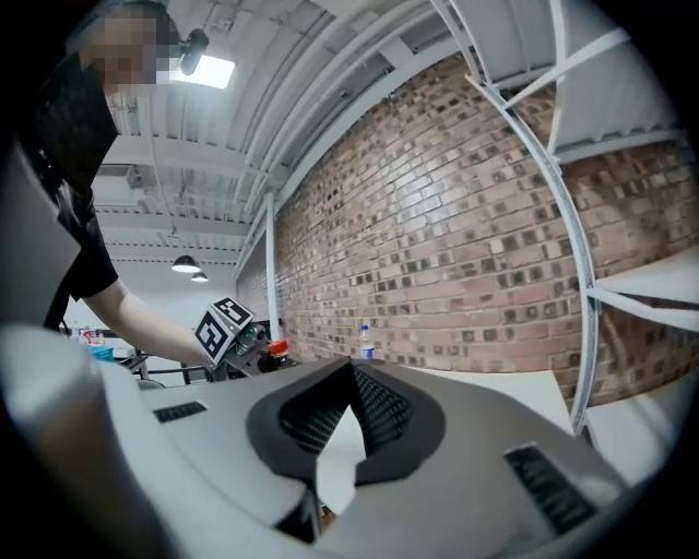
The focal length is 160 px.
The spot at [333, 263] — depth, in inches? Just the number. 44.2
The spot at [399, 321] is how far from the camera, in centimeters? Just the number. 74.5
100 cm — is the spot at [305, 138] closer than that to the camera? No.
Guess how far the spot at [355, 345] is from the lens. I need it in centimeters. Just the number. 96.0
